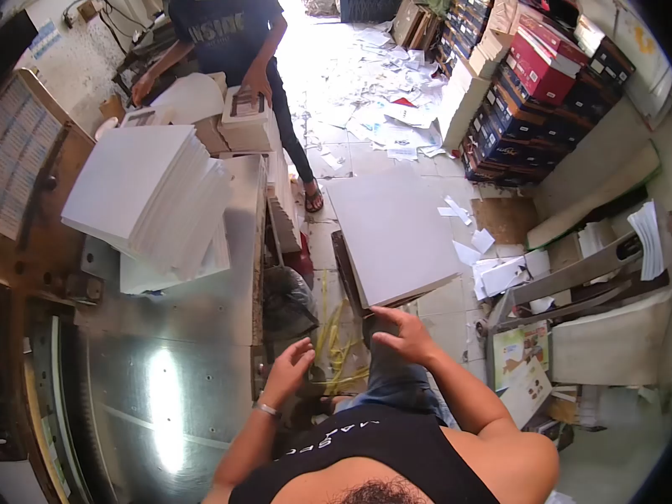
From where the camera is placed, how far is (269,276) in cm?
105.4

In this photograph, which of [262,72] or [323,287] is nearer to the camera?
[262,72]

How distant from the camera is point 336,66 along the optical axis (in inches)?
66.05

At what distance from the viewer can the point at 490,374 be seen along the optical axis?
3.379 ft

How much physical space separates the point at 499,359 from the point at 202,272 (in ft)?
4.253

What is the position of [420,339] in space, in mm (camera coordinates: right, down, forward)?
(161, 163, 451)

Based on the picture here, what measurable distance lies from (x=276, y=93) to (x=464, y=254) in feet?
4.090

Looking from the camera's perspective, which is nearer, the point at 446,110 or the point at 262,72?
the point at 262,72

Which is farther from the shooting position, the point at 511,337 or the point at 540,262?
the point at 540,262

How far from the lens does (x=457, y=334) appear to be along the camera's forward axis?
120.9 cm

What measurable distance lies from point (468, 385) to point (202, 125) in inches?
37.11

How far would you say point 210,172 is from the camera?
0.450m

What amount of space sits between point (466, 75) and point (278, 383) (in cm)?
150.6

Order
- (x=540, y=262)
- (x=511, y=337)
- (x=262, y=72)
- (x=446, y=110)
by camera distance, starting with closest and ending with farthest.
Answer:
(x=262, y=72), (x=511, y=337), (x=540, y=262), (x=446, y=110)

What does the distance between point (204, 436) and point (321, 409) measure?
77.4 centimetres

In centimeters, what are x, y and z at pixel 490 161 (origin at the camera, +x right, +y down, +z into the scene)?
(88.5, -50.7, 122.8)

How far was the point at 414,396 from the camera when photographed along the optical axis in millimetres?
487

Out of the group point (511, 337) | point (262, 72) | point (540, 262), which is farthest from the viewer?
point (540, 262)

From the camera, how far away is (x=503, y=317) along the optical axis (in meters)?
1.085

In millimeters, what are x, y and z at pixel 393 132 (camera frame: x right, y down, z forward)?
(388, -778, 1558)

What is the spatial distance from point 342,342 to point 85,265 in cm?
112.5

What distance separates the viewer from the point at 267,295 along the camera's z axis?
105.0 centimetres

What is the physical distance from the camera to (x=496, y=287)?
3.919ft
